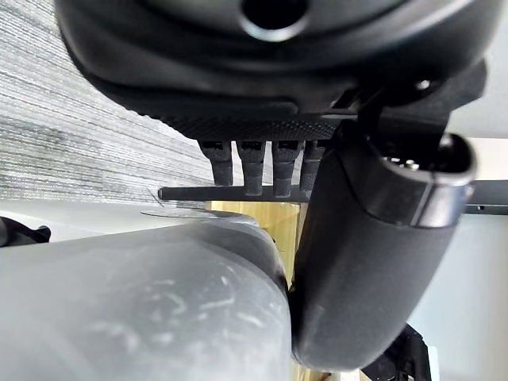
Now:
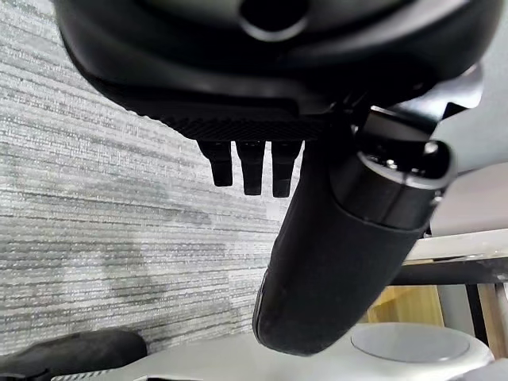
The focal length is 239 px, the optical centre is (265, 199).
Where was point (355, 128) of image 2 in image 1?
on the gripper
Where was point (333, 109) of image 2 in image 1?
on the gripper
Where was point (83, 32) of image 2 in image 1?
on the gripper
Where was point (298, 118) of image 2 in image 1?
on the gripper
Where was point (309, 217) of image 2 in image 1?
on the gripper
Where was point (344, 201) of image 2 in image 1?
on the gripper
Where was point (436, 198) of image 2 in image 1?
on the gripper
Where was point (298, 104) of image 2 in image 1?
on the gripper
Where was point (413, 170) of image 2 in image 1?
on the gripper
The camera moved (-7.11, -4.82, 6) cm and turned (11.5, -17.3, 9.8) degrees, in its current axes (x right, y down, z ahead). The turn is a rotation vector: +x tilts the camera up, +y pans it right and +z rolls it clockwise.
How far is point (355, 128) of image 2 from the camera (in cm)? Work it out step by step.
Same point in image 1: it moves with the camera, so can't triangulate
Depth by eye ≈ 5.4 cm
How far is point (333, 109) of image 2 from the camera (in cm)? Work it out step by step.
Same point in image 1: it moves with the camera, so can't triangulate
Depth by eye ≈ 5.5 cm
